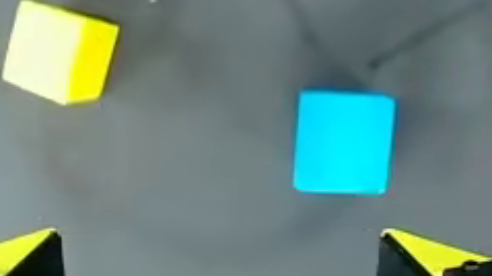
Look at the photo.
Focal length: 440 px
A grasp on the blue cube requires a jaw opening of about 1.2 inches.
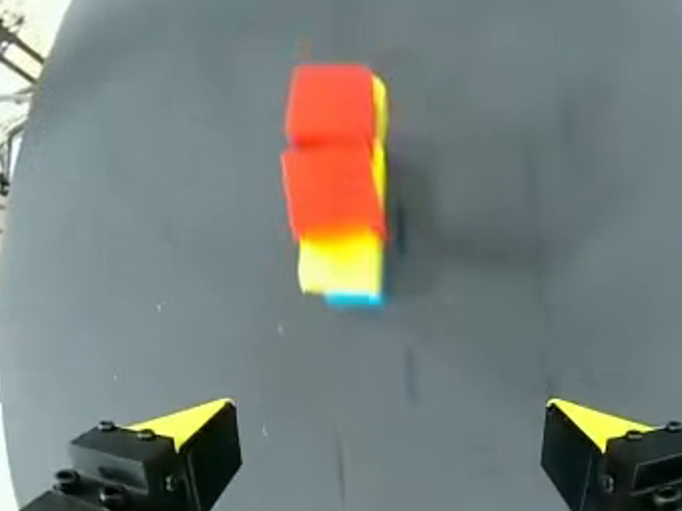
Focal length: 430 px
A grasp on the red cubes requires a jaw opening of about 1.3 inches.
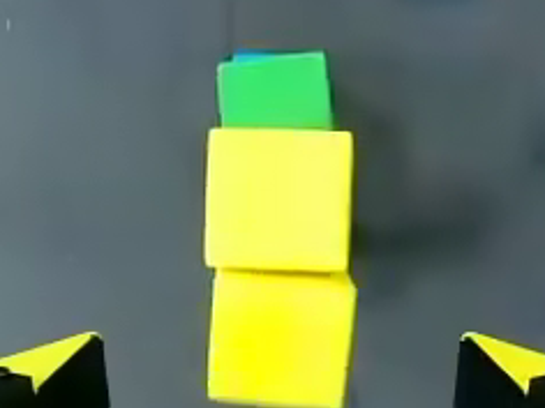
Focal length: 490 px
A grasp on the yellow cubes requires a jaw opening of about 1.2 inches.
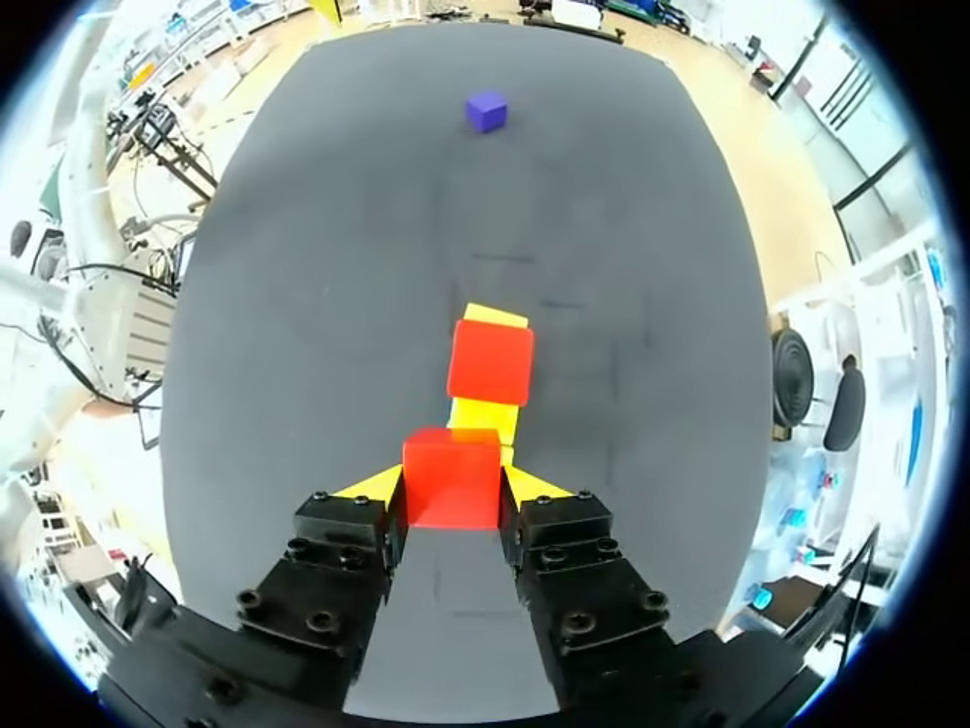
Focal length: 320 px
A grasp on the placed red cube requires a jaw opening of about 1.2 inches.
